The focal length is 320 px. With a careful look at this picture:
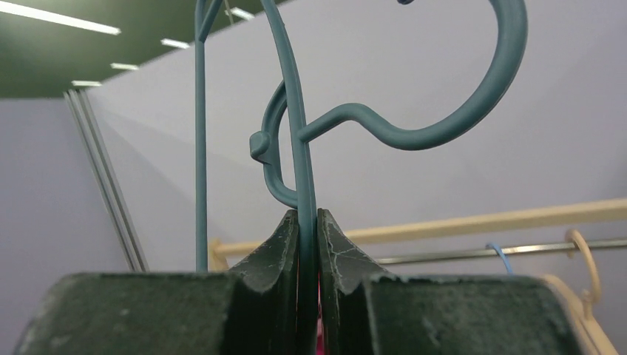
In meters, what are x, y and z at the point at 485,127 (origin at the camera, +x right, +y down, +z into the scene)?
(0.263, -0.078, 0.483)

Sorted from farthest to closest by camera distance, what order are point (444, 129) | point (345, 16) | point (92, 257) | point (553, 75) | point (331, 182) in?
1. point (92, 257)
2. point (331, 182)
3. point (345, 16)
4. point (553, 75)
5. point (444, 129)

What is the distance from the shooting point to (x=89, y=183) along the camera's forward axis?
0.740 meters

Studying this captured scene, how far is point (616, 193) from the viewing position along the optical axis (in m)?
0.444

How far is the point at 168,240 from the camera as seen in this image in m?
0.765

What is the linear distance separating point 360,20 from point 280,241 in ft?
1.629

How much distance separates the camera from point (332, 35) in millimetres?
528

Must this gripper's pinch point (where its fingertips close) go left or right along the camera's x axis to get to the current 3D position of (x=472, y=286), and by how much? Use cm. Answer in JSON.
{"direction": "right", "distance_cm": 1.9}

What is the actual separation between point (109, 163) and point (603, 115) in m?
0.940

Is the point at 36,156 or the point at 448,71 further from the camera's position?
the point at 36,156

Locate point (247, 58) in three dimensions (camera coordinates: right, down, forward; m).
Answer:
(-0.118, -0.220, 0.584)

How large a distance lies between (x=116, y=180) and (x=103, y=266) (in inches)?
8.02

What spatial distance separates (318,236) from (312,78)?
48.7cm

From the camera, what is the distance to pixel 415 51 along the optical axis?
1.617 feet

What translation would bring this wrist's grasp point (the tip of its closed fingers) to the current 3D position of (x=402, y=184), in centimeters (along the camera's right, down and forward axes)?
(15.6, -0.7, 39.5)

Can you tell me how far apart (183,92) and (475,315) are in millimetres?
701

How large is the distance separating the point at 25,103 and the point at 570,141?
0.987 m

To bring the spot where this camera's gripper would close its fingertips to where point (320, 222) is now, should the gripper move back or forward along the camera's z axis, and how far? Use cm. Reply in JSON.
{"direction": "back", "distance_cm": 2.8}

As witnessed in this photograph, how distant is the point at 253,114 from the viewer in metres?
0.607

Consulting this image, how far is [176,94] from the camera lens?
655 millimetres

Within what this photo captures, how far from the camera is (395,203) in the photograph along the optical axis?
0.556 meters

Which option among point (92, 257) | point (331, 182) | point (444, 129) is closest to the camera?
point (444, 129)

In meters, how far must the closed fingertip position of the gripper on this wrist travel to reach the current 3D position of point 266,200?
0.500

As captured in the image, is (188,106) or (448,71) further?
(188,106)

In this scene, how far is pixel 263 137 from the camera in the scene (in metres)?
0.148

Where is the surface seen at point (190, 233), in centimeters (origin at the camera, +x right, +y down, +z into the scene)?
(-28.0, 12.6, 73.5)

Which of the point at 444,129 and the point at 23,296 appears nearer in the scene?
the point at 444,129
